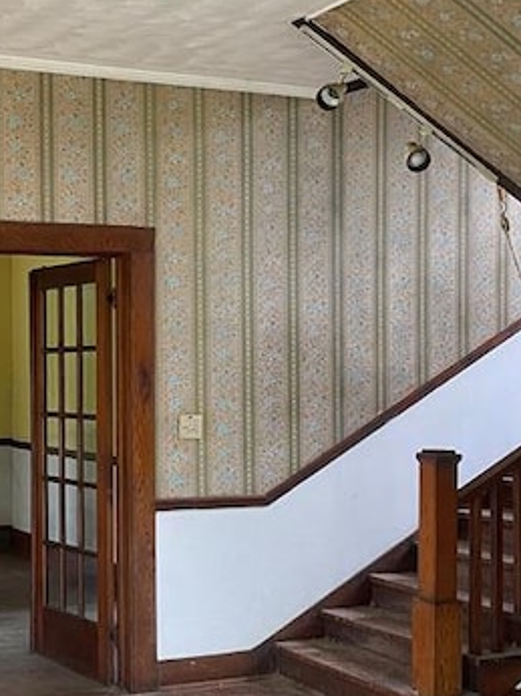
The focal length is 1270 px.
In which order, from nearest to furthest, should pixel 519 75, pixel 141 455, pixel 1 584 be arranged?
pixel 519 75 < pixel 141 455 < pixel 1 584

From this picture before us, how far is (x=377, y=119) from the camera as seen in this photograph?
6.27m

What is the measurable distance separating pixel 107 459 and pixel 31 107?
1602 millimetres

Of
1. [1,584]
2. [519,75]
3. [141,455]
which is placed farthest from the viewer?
[1,584]

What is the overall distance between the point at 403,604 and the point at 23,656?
190 centimetres

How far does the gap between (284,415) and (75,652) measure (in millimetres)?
1504

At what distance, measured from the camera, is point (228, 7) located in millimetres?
4577

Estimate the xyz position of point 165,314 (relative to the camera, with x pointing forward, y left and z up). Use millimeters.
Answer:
(5719, 430, 150)

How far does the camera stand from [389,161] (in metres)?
6.31

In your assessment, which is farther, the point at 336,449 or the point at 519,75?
the point at 336,449

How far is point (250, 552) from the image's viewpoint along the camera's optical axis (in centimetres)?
591

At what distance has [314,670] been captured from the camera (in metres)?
5.63

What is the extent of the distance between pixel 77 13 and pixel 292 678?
3.09 meters

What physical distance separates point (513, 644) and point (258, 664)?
1240 millimetres

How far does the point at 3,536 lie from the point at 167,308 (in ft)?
15.6

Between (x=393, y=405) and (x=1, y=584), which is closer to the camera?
(x=393, y=405)

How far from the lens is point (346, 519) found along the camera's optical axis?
616 centimetres

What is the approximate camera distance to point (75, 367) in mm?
6112

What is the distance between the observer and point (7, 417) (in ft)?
32.9

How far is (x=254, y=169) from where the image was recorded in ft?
19.4

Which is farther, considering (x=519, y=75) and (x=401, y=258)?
(x=401, y=258)

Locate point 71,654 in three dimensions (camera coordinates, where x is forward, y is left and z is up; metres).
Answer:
(6.02, 0.91, -1.47)

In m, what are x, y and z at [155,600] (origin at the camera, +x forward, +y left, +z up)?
(5.66, 0.47, -1.13)
